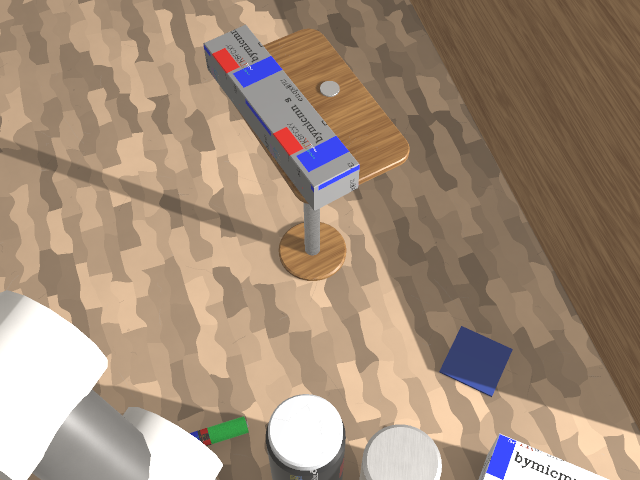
What distance is the tile near (476, 361) from the camera at? (in cm)
=> 95.2
What distance is the jar near (306, 440) from the camera at? (in cm)
=> 76.5
What distance is the coin near (329, 88) from the camera at? (in cm)
=> 81.1
What distance is the battery near (222, 431) from the camera at? (in cm)
=> 89.5
To grasp the tile near (476, 361), what opening width is needed? (in cm)
=> 6.1
